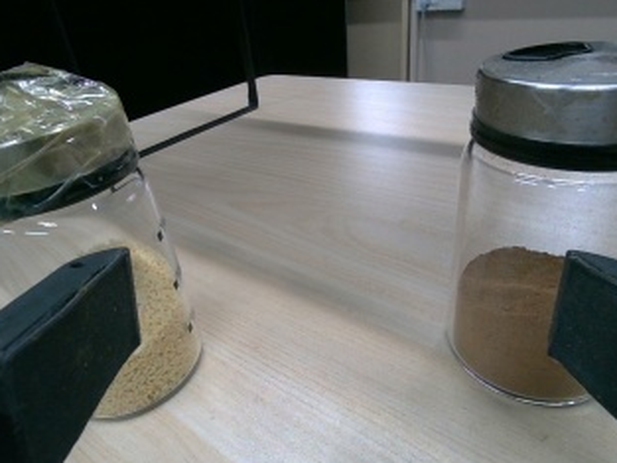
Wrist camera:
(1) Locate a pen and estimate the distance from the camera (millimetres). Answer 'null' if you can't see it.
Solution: null
(2) Can you see the metal lid? Yes or no?
Solution: Yes
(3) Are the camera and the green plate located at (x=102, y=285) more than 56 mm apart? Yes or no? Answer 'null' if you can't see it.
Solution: null
